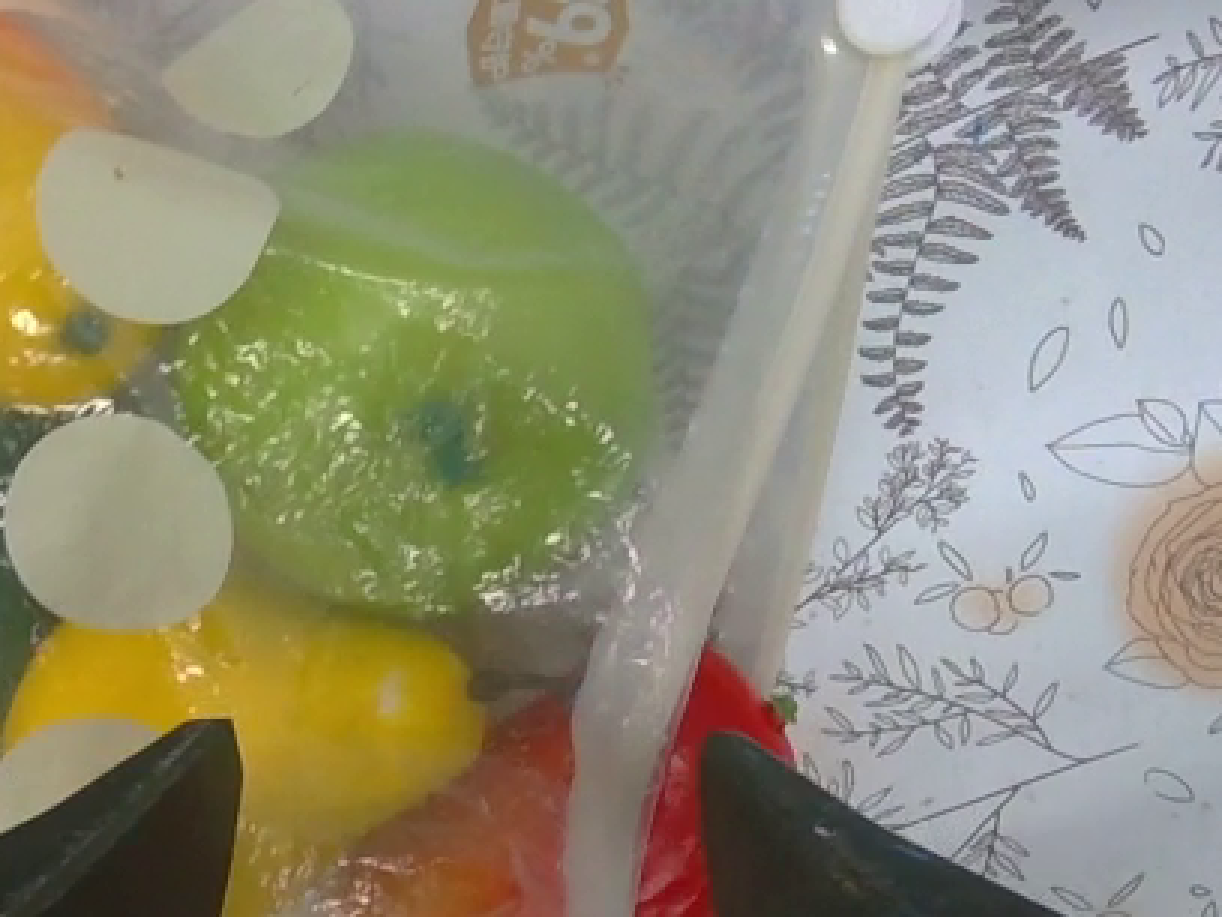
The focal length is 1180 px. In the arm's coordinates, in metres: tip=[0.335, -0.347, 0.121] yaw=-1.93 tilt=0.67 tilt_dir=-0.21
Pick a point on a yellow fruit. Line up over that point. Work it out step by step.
Yellow fruit: at (354, 711)
Going straight down, the gripper lands at: (489, 690)
Gap right in the picture ≈ -0.020 m
Gap up in the picture ≈ -0.002 m
Picture right, in the arm's axes = (cos(yaw), sin(yaw)) = (cos(-1.93), sin(-1.93)) = (-0.352, -0.936)
Picture up, in the arm's axes = (-sin(yaw), cos(yaw)) = (0.936, -0.352)
Move = gap right × picture right + gap up × picture up = -0.020 × (-0.352, -0.936) + (-0.002) × (0.936, -0.352) = (0.005, 0.019) m
New position = tip + move = (0.335, -0.347) + (0.005, 0.019) = (0.340, -0.328) m
Distance to move = √(0.005² + 0.019²) = 0.01965 m
Lined up before the move (within 0.02 m)? 0.01965 < 0.02, so yes
